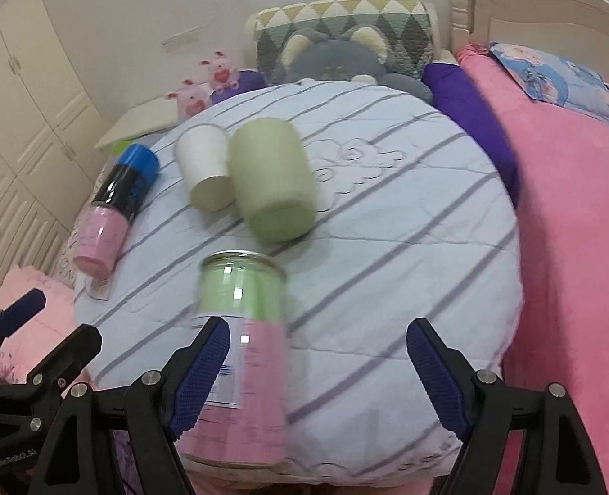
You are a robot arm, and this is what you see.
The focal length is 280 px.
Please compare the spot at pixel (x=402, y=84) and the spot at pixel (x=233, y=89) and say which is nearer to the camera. the spot at pixel (x=402, y=84)
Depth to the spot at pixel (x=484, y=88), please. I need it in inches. 25 in
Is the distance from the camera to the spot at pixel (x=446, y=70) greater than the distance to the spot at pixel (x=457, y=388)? yes
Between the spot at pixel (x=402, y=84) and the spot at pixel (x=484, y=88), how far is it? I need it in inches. 11 in
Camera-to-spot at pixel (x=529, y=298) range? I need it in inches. 16 in
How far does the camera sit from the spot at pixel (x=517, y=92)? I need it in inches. 23 in
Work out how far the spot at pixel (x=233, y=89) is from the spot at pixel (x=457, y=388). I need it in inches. 40 in
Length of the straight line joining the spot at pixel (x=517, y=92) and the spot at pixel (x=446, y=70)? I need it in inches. 10 in
